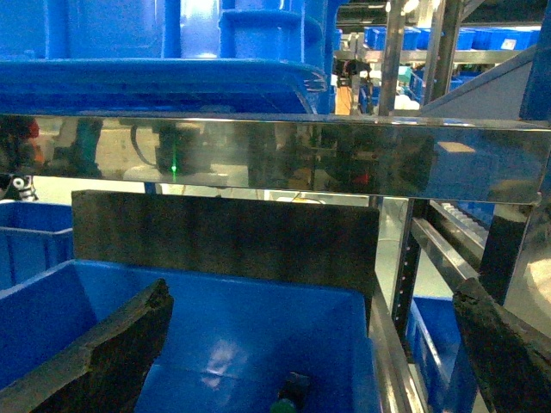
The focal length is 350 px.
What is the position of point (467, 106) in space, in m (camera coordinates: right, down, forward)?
(0.198, -0.115, 0.370)

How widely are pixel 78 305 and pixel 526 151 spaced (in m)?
0.620

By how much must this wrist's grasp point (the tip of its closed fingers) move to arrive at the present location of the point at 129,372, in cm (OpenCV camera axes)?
(-4.4, 1.3, -2.3)

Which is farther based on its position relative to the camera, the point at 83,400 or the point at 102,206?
the point at 102,206

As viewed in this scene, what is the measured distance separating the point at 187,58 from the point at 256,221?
34.2 centimetres

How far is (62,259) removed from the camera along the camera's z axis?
0.808 metres

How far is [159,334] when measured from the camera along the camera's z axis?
9.2 cm

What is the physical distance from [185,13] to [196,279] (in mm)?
405

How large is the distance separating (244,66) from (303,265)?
1.232ft

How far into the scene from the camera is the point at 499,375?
0.262 feet

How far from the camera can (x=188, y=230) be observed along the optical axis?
522 mm

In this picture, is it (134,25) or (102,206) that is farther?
(102,206)

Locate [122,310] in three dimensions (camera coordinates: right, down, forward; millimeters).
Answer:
(-38, 23, 82)

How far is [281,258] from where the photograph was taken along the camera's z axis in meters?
0.503

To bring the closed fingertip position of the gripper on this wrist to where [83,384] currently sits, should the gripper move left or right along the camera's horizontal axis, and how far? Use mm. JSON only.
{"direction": "left", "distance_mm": 46}

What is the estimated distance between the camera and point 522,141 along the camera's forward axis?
163 mm

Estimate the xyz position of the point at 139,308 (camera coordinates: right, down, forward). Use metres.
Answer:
(-0.035, 0.023, 0.083)

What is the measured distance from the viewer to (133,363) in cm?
7.9

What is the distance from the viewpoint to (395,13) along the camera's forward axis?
2.858 ft

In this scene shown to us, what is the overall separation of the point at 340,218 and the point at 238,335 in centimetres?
23.4

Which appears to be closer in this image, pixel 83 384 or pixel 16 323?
pixel 83 384

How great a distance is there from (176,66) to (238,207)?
1.136 feet

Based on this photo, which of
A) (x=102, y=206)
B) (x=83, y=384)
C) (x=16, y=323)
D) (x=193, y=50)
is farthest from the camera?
(x=102, y=206)

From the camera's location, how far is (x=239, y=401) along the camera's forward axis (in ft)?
1.618

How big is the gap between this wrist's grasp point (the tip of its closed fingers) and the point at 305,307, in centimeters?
40.7

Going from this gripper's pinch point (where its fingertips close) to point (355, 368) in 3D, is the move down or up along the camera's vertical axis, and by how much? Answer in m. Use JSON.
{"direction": "down", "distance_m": 0.122}

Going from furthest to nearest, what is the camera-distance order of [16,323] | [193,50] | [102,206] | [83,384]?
[102,206]
[16,323]
[193,50]
[83,384]
